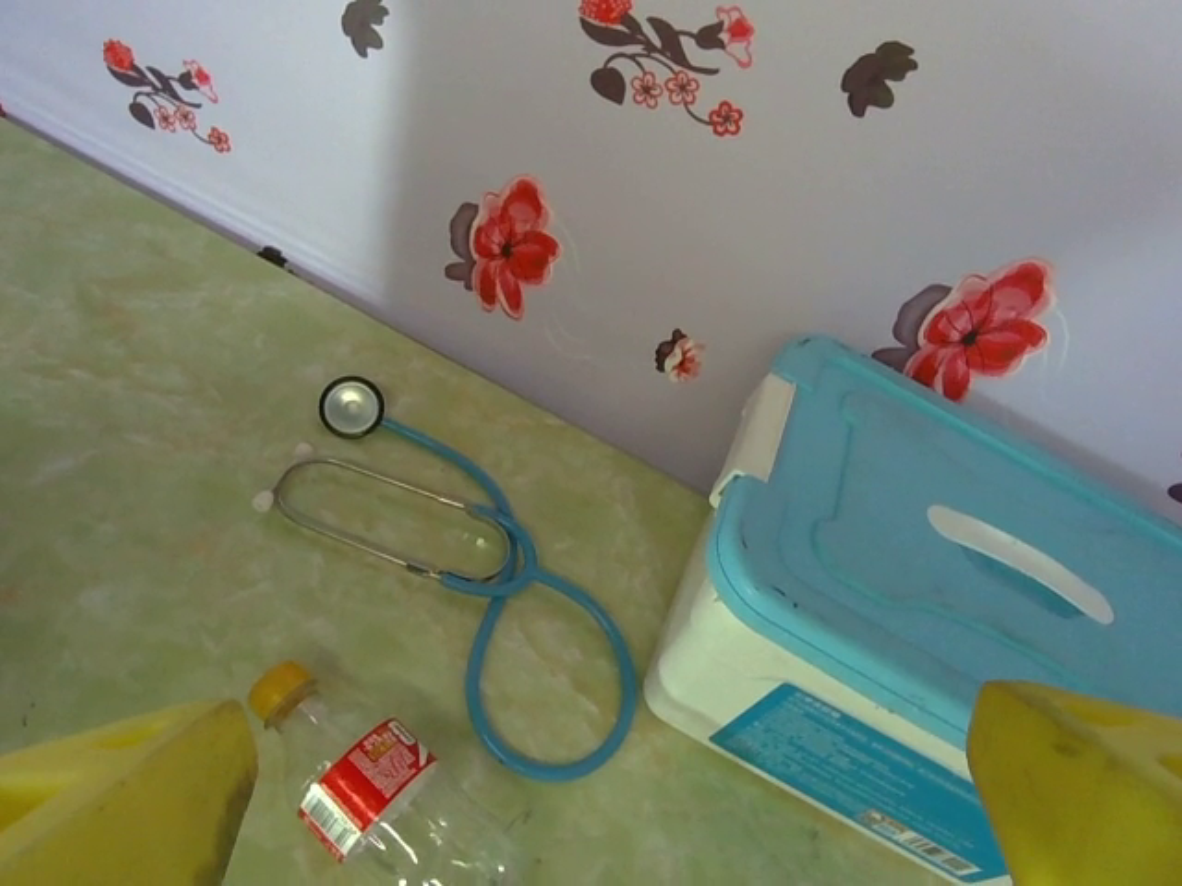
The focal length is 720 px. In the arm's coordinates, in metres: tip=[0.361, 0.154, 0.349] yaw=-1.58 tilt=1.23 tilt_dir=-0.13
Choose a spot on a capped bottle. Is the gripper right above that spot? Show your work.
Capped bottle: pixel (379, 792)
Where the gripper would land: below the picture
Gap right in the picture ≈ -0.018 m
Gap up in the picture ≈ 0.078 m
Picture right, in the arm's axes = (cos(yaw), sin(yaw)) = (cos(-1.58), sin(-1.58)) = (-0.009, -1.000)
Picture up, in the arm's axes = (-sin(yaw), cos(yaw)) = (1.000, -0.009)
Move = gap right × picture right + gap up × picture up = -0.018 × (-0.009, -1.000) + 0.078 × (1.000, -0.009) = (0.078, 0.017) m
New position = tip + move = (0.361, 0.154) + (0.078, 0.017) = (0.439, 0.171) m
Distance to move = √(0.078² + 0.017²) = 0.080 m
Lined up (within 0.02 m)? 0.080 ≥ 0.02, so no
